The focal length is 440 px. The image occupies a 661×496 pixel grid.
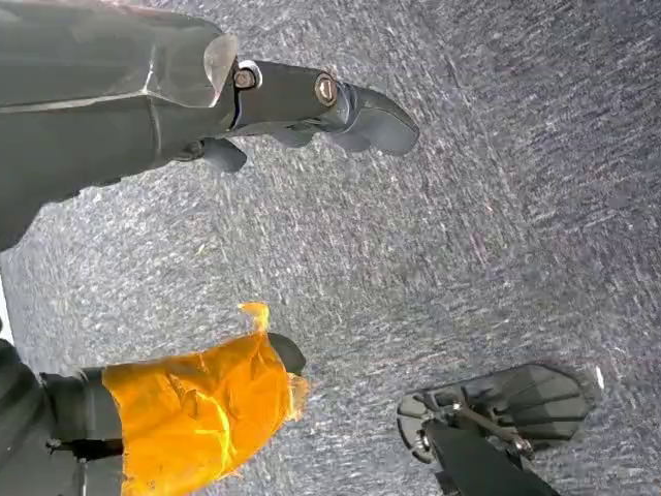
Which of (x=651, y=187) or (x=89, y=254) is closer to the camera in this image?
(x=651, y=187)

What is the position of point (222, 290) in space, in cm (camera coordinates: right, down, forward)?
(-19.9, 7.8, 80.0)

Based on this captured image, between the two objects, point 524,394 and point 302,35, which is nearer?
point 524,394

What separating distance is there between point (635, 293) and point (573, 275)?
6.3cm

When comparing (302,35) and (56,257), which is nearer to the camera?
(302,35)

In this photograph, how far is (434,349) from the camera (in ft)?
2.032

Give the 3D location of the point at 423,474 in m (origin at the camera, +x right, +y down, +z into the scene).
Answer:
(0.132, 0.323, 0.633)

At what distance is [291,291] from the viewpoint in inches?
28.62

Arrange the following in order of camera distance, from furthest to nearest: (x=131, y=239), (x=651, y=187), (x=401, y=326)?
(x=131, y=239) → (x=401, y=326) → (x=651, y=187)

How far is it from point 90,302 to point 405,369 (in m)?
0.769

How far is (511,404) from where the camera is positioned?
1.814ft

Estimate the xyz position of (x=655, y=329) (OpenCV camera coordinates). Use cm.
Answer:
(35.4, 8.9, 50.2)

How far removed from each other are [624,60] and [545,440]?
44.4 centimetres

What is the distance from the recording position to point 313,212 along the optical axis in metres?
0.703

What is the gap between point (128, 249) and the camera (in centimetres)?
92.8

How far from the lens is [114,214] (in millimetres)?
939

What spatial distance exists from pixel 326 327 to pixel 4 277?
1046 mm

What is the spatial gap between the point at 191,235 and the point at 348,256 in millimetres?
335

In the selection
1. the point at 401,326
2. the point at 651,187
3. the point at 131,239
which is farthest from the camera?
the point at 131,239

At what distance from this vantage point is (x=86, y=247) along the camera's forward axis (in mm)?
1003

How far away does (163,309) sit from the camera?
0.880 meters

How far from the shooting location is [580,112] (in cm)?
52.8

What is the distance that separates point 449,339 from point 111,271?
74.8cm
